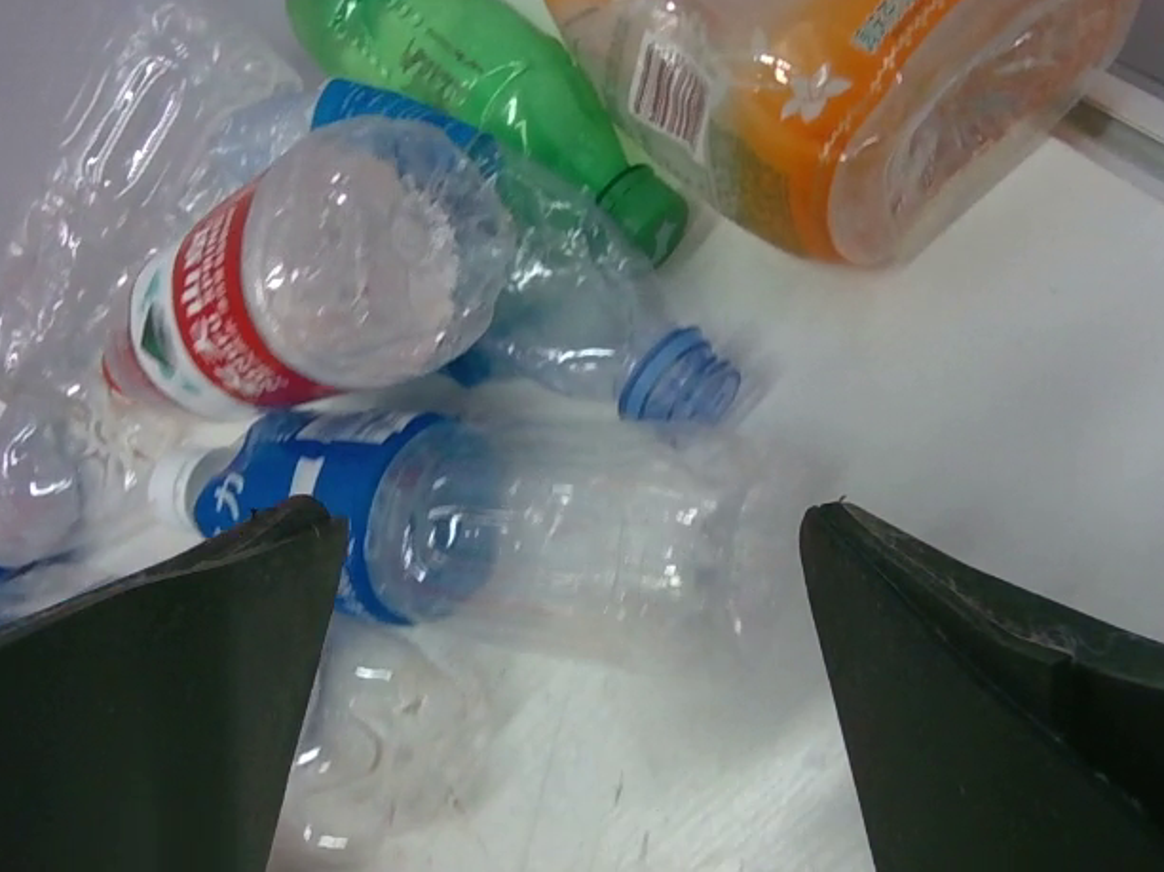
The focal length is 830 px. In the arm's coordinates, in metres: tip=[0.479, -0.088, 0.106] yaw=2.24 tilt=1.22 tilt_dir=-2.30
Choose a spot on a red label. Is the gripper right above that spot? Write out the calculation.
Red label: pixel (232, 358)
Spot straight below the gripper: (727, 573)
Gap right in the image ≈ -0.104 m
Gap up in the image ≈ 0.052 m
Image right, in the arm's axes = (cos(yaw), sin(yaw)) = (cos(2.24), sin(2.24)) = (-0.620, 0.784)
Image up, in the arm's axes = (-sin(yaw), cos(yaw)) = (-0.784, -0.620)
Move = gap right * image right + gap up * image up = -0.104 * (-0.620, 0.784) + 0.052 * (-0.784, -0.620) = (0.024, -0.114) m
New position = tip + move = (0.479, -0.088) + (0.024, -0.114) = (0.503, -0.202) m
Distance to move = sqrt(0.024^2 + (-0.114)^2) = 0.116 m
Lined up (within 0.02 m)? 0.116 >= 0.02, so no
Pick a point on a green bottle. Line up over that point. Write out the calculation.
Green bottle: pixel (399, 25)
Spot straight below the gripper: (727, 573)
Gap right in the image ≈ -0.078 m
Gap up in the image ≈ 0.170 m
Image right, in the arm's axes = (cos(yaw), sin(yaw)) = (cos(2.24), sin(2.24)) = (-0.620, 0.784)
Image up, in the arm's axes = (-sin(yaw), cos(yaw)) = (-0.784, -0.620)
Move = gap right * image right + gap up * image up = -0.078 * (-0.620, 0.784) + 0.170 * (-0.784, -0.620) = (-0.085, -0.167) m
New position = tip + move = (0.479, -0.088) + (-0.085, -0.167) = (0.394, -0.255) m
Distance to move = sqrt((-0.085)^2 + (-0.167)^2) = 0.187 m
Already lined up (within 0.02 m)? 0.187 >= 0.02, so no
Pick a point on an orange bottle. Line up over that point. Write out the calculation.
Orange bottle: pixel (836, 88)
Spot straight below the gripper: (727, 573)
Gap right in the image ≈ 0.050 m
Gap up in the image ≈ 0.101 m
Image right, in the arm's axes = (cos(yaw), sin(yaw)) = (cos(2.24), sin(2.24)) = (-0.620, 0.784)
Image up, in the arm's axes = (-sin(yaw), cos(yaw)) = (-0.784, -0.620)
Move = gap right * image right + gap up * image up = 0.050 * (-0.620, 0.784) + 0.101 * (-0.784, -0.620) = (-0.110, -0.023) m
New position = tip + move = (0.479, -0.088) + (-0.110, -0.023) = (0.369, -0.111) m
Distance to move = sqrt((-0.110)^2 + (-0.023)^2) = 0.112 m
Already lined up (within 0.02 m)? 0.112 >= 0.02, so no
